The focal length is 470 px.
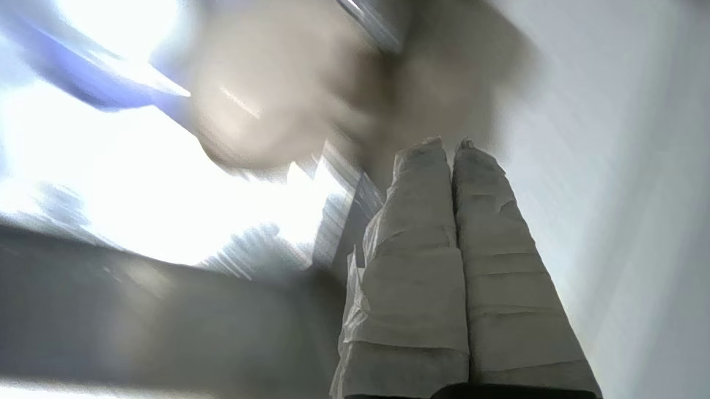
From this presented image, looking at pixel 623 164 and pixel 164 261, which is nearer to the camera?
pixel 623 164

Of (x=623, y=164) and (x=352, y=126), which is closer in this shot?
(x=623, y=164)

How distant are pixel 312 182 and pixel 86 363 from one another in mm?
246

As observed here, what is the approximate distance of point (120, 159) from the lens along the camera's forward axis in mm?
476

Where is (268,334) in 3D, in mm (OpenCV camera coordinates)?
(-81, 128, 463)

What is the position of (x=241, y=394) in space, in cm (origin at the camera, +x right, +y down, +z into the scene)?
(-9.0, 15.7, 39.6)

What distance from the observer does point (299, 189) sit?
1.657 ft

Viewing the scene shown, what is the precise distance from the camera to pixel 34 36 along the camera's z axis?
433 millimetres

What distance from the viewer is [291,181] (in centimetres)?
50.2

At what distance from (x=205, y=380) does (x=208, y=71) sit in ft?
0.906

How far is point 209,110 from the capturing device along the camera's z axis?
471 mm

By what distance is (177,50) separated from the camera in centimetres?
45.1

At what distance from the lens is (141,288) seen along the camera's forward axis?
0.473m

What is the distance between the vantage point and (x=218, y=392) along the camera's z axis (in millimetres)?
393

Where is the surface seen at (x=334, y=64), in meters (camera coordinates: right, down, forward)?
(-0.020, -0.137, 0.477)

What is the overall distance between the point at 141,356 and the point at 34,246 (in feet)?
0.547

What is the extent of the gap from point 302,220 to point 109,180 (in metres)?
0.189

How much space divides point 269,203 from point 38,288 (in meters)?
0.210

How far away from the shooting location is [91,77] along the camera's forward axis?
1.476 feet

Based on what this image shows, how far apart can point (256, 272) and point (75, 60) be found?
0.262 m
